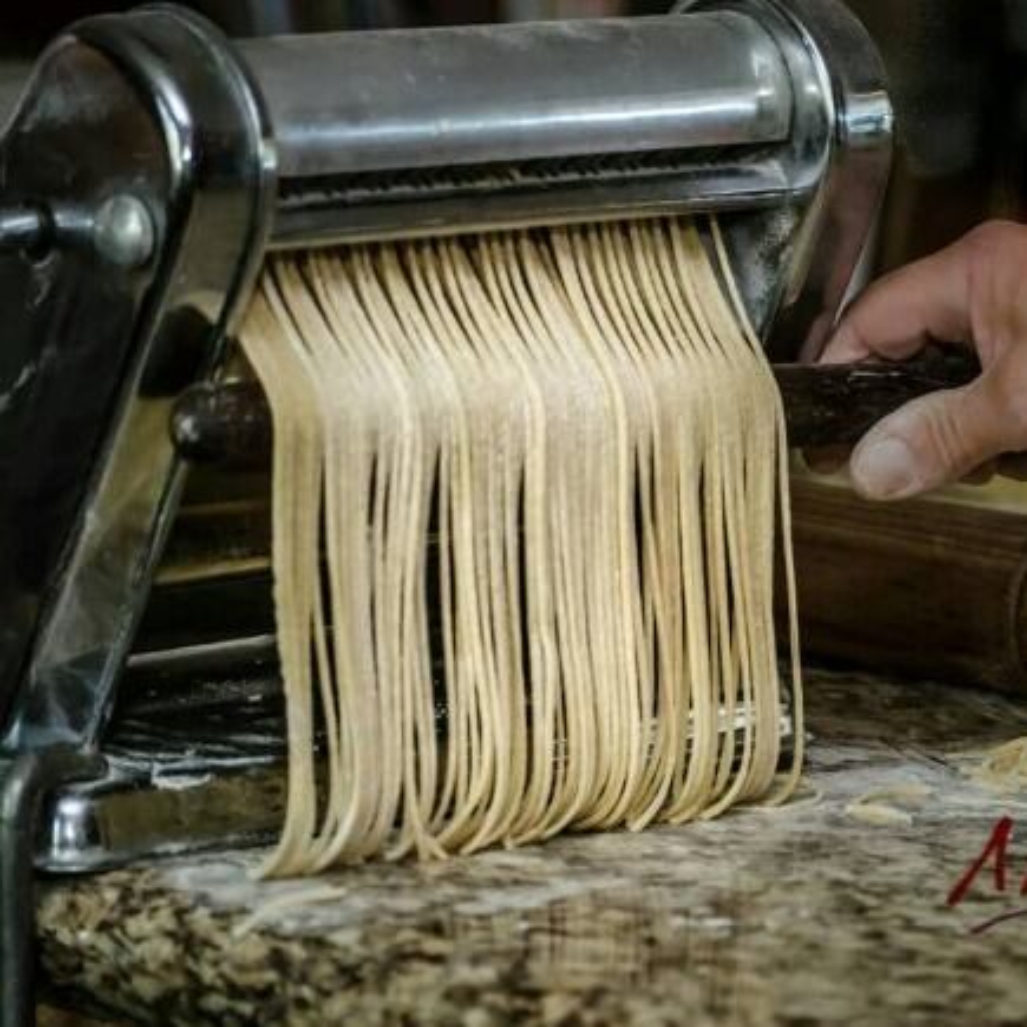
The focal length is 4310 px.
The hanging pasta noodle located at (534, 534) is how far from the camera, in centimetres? 126.7
